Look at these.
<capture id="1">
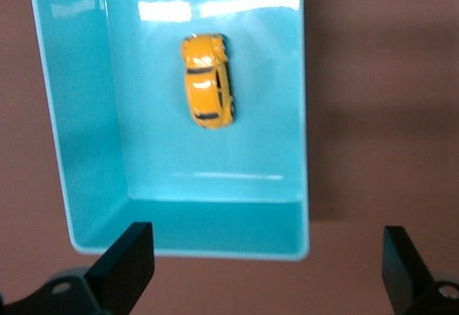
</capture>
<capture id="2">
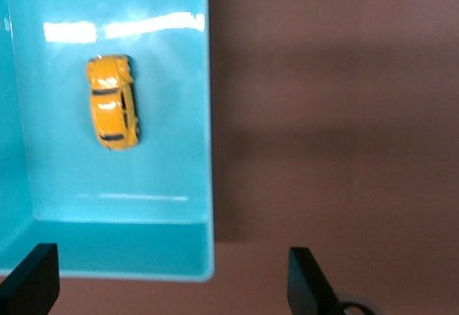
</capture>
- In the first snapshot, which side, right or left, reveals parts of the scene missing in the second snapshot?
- left
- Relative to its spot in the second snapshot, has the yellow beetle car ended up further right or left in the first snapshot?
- right
